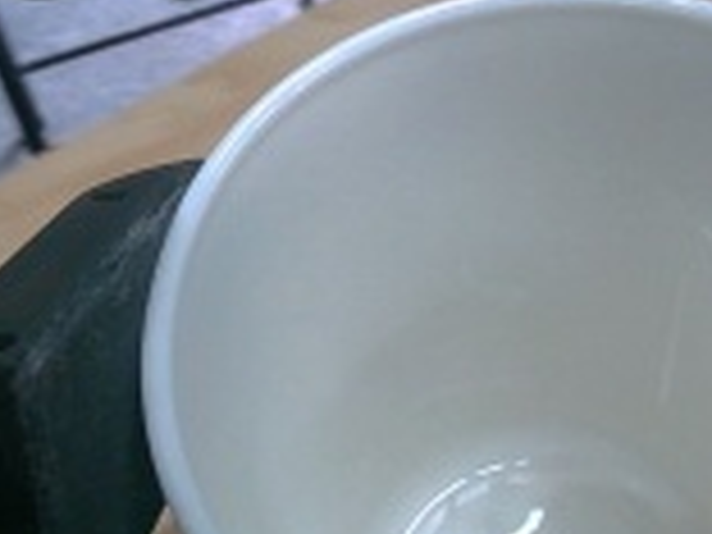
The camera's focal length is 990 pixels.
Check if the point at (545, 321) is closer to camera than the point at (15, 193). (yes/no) Yes
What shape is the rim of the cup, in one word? Round
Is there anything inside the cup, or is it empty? The part of the cup's inside that can be seen looks empty.
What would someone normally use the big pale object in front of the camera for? It looks like a cup, which is normally used for holding drinks.
